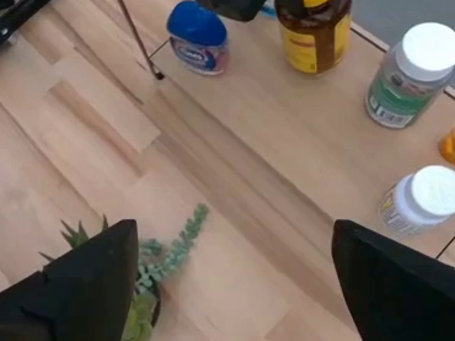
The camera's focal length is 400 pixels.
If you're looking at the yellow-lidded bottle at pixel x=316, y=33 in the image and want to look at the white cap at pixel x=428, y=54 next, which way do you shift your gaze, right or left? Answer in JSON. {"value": "right"}
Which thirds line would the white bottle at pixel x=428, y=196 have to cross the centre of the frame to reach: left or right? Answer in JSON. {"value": "left"}
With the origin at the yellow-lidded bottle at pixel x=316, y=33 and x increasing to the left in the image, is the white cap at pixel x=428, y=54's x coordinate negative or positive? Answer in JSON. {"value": "negative"}
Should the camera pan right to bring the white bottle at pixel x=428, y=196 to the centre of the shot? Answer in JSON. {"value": "yes"}
